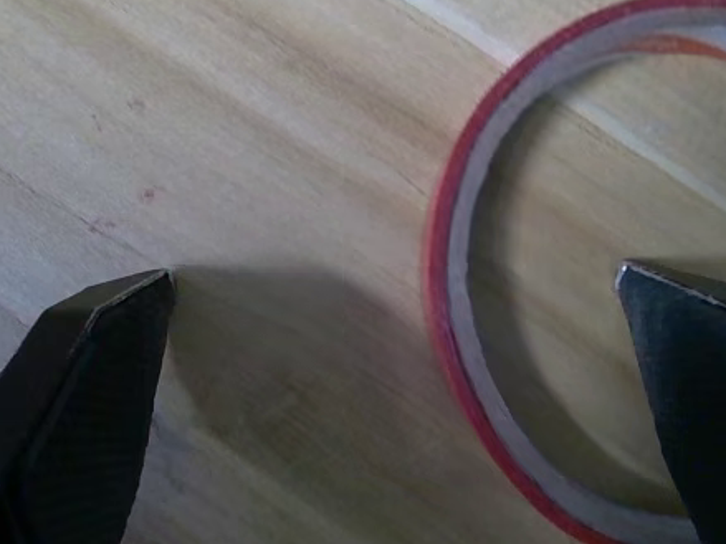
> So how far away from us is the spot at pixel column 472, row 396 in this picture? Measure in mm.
It's 102 millimetres away.
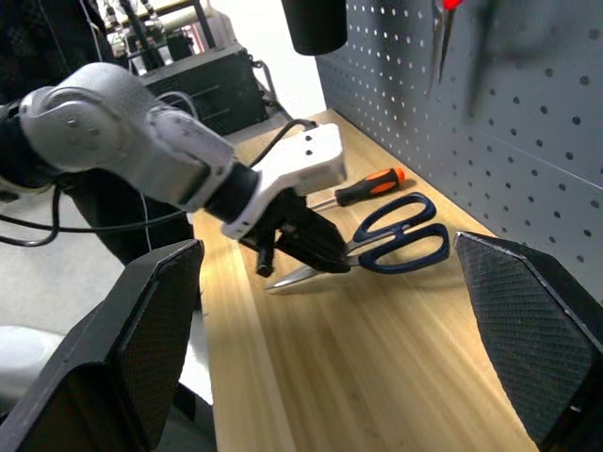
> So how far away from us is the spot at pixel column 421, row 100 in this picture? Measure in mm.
It's 388 millimetres away.
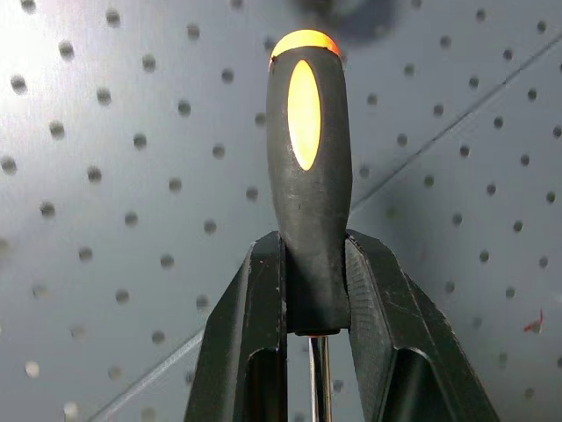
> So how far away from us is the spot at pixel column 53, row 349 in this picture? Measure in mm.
It's 173 millimetres away.
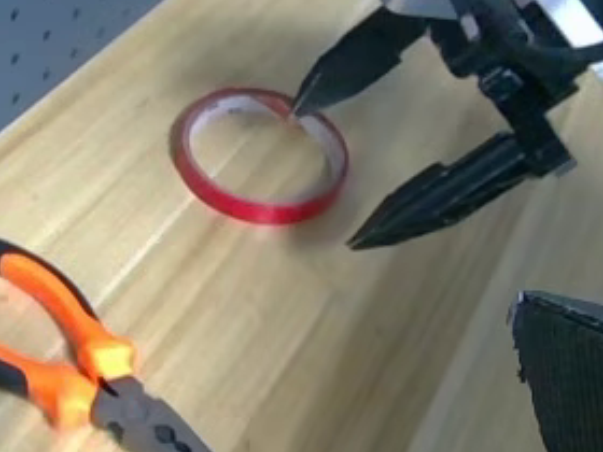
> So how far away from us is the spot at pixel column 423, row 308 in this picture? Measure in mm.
It's 380 millimetres away.
